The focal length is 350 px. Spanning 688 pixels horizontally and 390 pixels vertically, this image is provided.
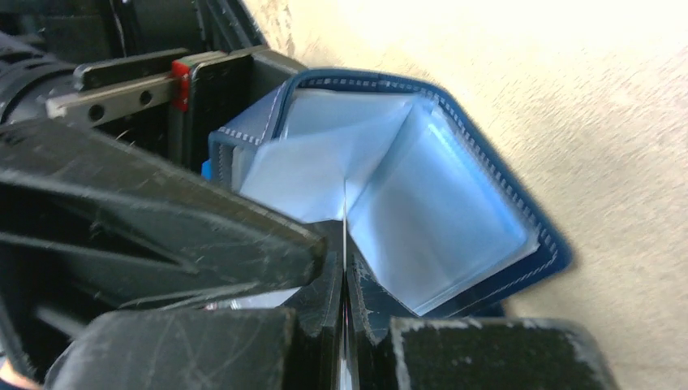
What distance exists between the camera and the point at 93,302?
11.1cm

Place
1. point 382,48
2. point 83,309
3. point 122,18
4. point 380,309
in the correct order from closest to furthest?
1. point 380,309
2. point 83,309
3. point 382,48
4. point 122,18

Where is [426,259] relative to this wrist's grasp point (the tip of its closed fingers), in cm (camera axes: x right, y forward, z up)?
(3.5, 0.8, 0.0)

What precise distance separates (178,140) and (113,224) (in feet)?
0.241

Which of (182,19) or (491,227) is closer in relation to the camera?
(491,227)

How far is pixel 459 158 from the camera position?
13.5 centimetres

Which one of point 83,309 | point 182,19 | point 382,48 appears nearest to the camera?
point 83,309

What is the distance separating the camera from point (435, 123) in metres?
0.140

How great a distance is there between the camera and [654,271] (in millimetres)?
93

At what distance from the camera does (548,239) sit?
11.2 centimetres

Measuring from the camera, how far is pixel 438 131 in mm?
140

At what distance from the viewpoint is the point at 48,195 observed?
90mm

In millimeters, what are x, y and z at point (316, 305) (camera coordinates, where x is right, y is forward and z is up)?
(-8, 85, -26)

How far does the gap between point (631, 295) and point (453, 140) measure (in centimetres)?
7.4

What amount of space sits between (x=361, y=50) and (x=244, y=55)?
0.182ft

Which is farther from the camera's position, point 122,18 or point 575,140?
point 122,18

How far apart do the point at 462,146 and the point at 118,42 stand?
285mm

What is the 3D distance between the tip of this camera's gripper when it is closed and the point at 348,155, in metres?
0.048

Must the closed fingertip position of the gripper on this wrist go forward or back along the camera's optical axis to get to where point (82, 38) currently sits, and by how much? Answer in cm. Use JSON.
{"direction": "forward", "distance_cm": 10.4}

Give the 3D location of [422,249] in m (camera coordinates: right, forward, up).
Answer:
(0.032, 0.157, -0.022)

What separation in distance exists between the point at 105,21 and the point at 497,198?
0.995 feet

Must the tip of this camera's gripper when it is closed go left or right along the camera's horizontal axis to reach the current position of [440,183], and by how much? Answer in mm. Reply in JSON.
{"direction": "right", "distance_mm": 39}

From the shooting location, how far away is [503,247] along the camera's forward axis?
12.5 cm

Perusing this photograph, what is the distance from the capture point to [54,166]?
0.075 m

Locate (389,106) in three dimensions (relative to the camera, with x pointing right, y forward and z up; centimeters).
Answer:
(1.6, 14.7, 3.9)

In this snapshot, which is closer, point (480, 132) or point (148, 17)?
point (480, 132)

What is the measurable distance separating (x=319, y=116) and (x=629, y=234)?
4.43 inches
